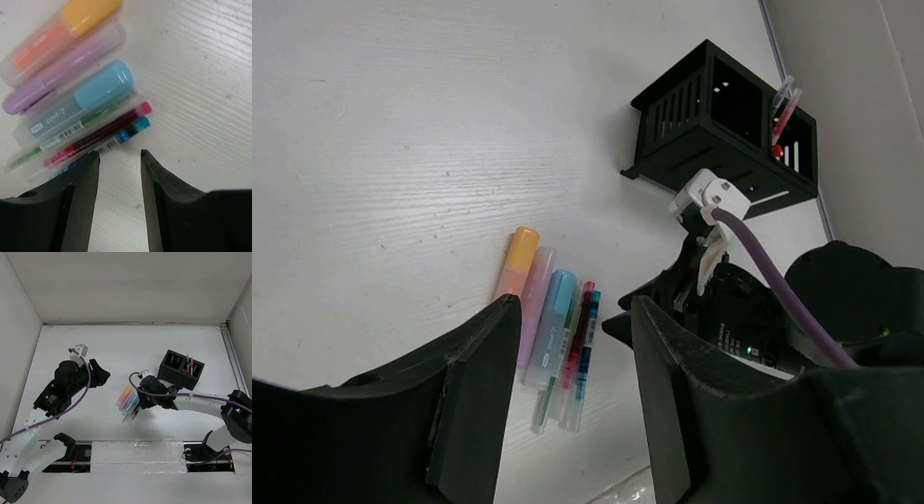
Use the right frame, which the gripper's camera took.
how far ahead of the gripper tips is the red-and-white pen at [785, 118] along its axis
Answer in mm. 324 mm
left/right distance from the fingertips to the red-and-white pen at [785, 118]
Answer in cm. Right: 22.3 cm
